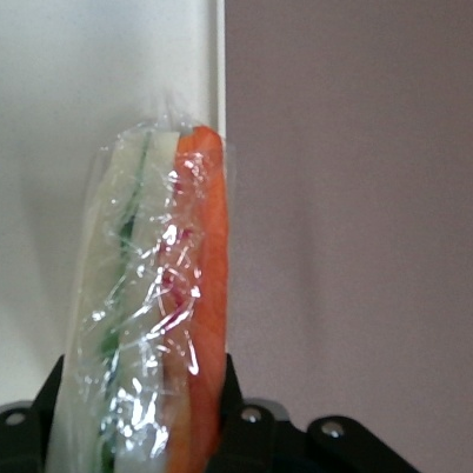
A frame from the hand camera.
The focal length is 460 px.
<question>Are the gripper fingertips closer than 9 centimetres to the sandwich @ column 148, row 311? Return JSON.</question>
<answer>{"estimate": true}</answer>
